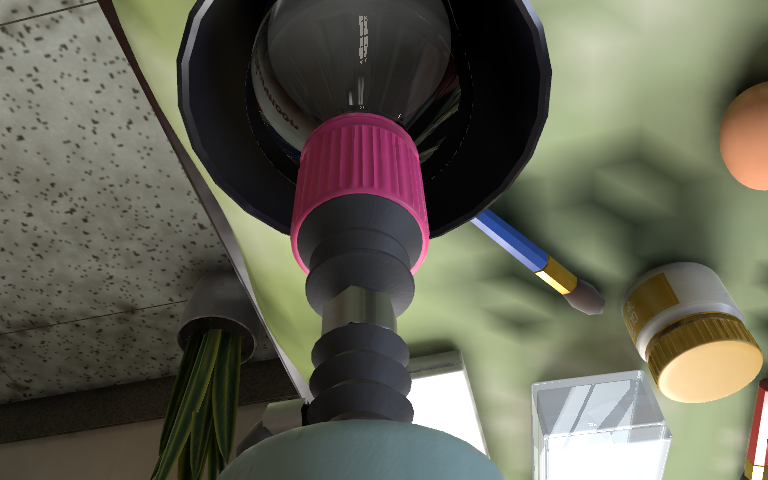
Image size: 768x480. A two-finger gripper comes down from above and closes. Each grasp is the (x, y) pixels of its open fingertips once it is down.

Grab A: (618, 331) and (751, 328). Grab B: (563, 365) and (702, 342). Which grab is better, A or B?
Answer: A

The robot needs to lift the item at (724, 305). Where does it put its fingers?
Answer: [[619, 356], [758, 300]]

